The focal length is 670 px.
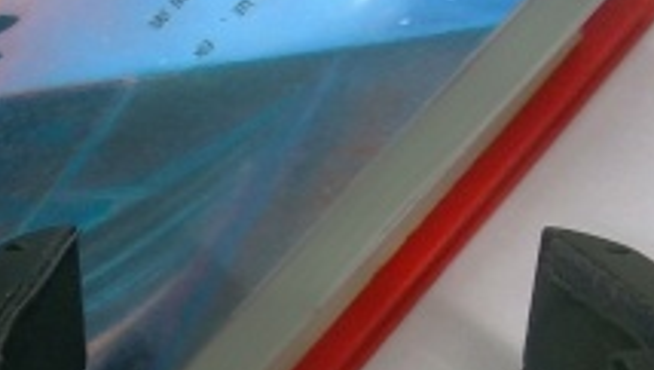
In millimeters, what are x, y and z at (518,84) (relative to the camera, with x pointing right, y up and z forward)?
(33, 18, 124)

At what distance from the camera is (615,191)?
141 millimetres

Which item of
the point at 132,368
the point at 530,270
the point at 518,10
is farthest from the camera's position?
the point at 530,270

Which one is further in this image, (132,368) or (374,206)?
(374,206)

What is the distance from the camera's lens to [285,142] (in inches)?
4.50

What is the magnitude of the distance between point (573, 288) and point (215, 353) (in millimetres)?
52

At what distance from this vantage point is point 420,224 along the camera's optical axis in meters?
0.137

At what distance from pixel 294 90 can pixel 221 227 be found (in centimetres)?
2.8

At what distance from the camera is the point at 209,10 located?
0.139m

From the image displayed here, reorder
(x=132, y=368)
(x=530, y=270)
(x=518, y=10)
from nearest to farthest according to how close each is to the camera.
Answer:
(x=132, y=368) < (x=518, y=10) < (x=530, y=270)

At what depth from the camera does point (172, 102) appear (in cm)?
12.9

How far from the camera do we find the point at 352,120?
0.367ft

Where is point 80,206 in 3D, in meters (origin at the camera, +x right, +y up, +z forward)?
(-0.045, -0.004, 0.116)

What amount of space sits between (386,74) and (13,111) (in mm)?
87

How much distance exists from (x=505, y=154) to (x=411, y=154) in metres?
0.038

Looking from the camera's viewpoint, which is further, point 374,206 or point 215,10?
point 215,10

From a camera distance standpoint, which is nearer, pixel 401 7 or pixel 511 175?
pixel 401 7

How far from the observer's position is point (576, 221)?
0.461 ft

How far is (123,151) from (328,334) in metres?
0.054

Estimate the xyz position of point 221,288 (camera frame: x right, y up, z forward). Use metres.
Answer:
(-0.017, -0.017, 0.104)

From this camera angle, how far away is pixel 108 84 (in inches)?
5.47

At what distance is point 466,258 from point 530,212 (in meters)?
0.016

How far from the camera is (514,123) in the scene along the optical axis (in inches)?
5.73
